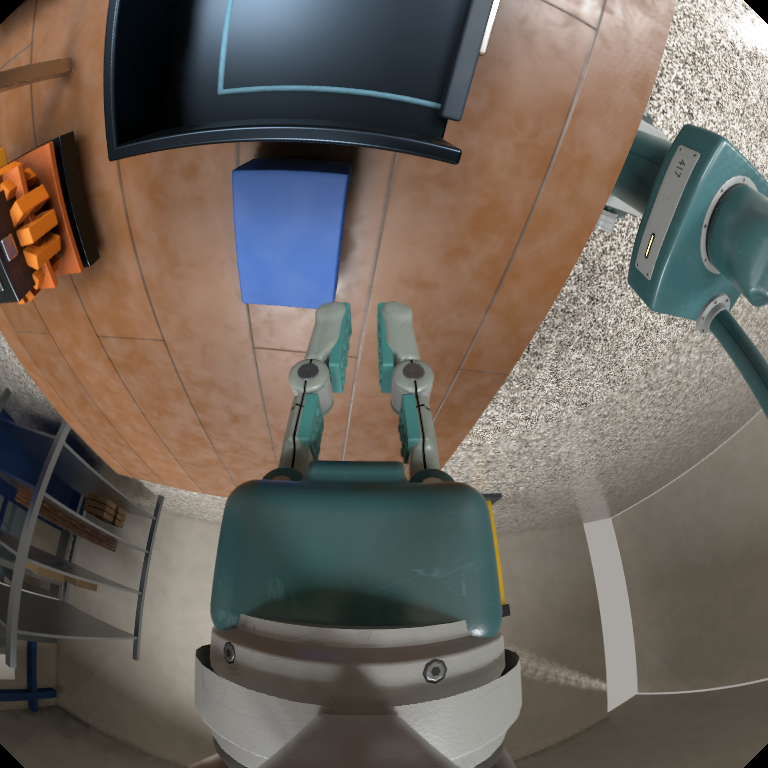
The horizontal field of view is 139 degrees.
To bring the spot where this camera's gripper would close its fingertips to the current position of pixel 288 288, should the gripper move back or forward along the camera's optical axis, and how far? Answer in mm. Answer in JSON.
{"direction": "forward", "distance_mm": 150}

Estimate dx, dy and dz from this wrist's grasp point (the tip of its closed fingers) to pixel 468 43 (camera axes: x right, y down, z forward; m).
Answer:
(0.048, -0.144, -0.035)

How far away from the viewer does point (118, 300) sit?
0.308m

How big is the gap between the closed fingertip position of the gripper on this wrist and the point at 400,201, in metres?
0.202

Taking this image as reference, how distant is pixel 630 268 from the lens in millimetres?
365

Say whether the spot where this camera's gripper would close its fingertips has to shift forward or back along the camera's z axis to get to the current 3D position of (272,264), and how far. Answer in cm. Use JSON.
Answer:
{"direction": "forward", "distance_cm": 13.0}

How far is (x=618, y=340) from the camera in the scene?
1496mm

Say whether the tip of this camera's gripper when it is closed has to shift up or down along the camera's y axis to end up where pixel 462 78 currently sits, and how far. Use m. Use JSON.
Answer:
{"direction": "up", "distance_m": 0.130}

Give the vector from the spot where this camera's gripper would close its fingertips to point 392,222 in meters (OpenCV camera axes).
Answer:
(0.016, -0.133, 0.153)

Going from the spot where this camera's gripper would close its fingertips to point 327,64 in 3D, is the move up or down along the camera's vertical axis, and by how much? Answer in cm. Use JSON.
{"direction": "up", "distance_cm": 14.1}

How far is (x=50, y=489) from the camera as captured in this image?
2.865m

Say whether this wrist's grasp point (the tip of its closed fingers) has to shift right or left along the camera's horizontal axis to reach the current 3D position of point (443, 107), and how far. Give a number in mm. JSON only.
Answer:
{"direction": "right", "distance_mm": 37}

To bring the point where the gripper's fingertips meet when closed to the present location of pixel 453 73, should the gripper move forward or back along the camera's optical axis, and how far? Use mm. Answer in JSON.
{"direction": "back", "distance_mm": 20}

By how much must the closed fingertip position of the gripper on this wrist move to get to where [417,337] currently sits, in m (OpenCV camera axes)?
(0.049, -0.039, 0.266)

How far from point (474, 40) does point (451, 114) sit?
0.149ft

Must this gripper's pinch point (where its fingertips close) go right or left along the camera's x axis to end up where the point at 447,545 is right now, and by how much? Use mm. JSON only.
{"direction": "right", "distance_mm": 19}

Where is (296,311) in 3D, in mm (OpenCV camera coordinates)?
(-101, -83, 349)

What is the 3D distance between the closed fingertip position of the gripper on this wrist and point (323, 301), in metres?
0.179
